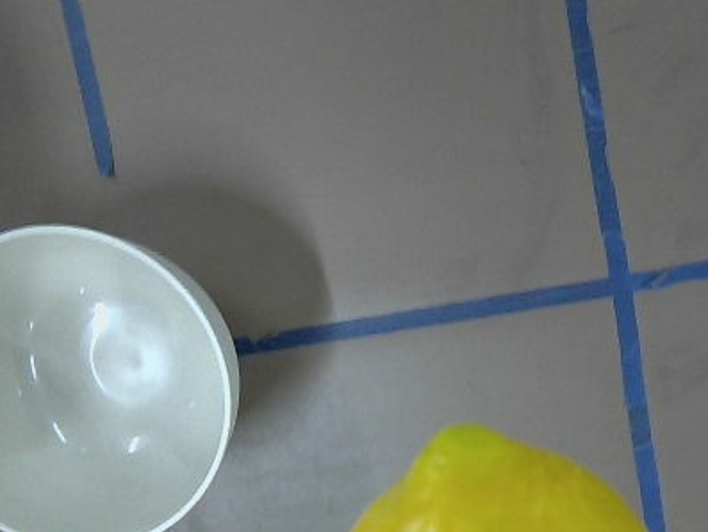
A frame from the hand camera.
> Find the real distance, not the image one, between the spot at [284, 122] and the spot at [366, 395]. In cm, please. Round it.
approx 14cm
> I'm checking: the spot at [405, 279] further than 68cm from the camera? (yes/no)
no
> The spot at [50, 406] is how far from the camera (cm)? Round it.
Its depth is about 45cm.
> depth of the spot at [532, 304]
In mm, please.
Close to 406mm.
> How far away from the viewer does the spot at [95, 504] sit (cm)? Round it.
Its depth is about 42cm.
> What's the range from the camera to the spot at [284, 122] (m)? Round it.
The spot at [284, 122] sits about 0.42m away.
